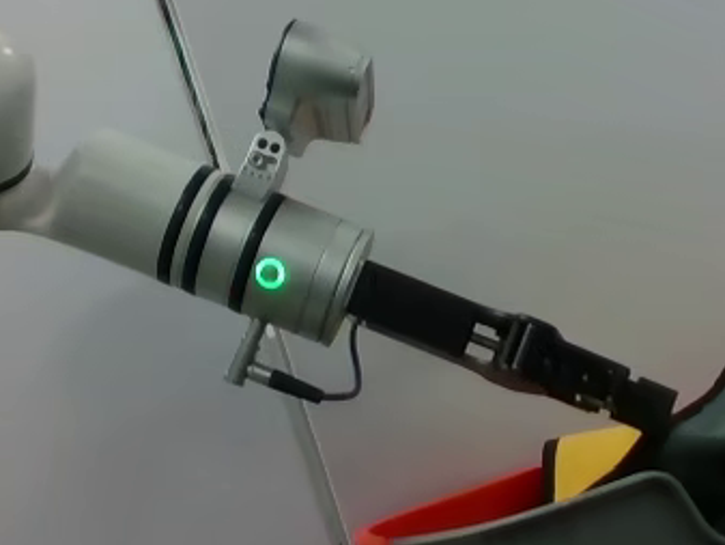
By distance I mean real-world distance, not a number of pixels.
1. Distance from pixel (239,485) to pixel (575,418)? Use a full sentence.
From pixel (575,418) to pixel (239,485) it is 20.0 cm.
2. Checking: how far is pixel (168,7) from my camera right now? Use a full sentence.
Seen from the camera, pixel (168,7) lies at a depth of 75.7 cm.
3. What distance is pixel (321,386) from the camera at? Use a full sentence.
Pixel (321,386) appears at a camera distance of 74.1 cm.
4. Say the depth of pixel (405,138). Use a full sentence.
The depth of pixel (405,138) is 77.2 cm.
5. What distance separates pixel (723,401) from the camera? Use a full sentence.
Measured from the camera, pixel (723,401) is 58.9 cm away.
